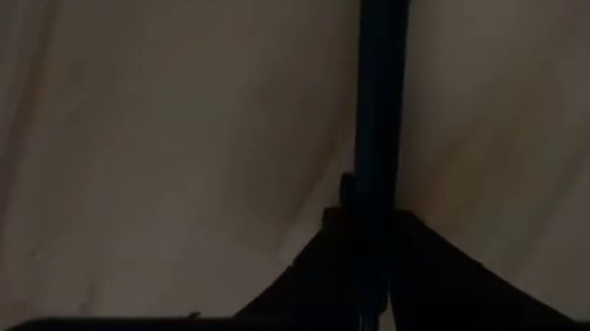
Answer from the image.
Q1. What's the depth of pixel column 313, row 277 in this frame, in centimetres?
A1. ~7.0 centimetres

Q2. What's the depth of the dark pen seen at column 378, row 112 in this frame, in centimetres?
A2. ~9.0 centimetres

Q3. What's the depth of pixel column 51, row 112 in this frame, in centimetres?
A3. ~9.9 centimetres

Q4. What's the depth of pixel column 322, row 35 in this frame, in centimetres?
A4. ~9.1 centimetres

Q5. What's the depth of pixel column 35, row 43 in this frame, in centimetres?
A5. ~9.4 centimetres

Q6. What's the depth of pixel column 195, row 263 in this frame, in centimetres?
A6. ~10.9 centimetres

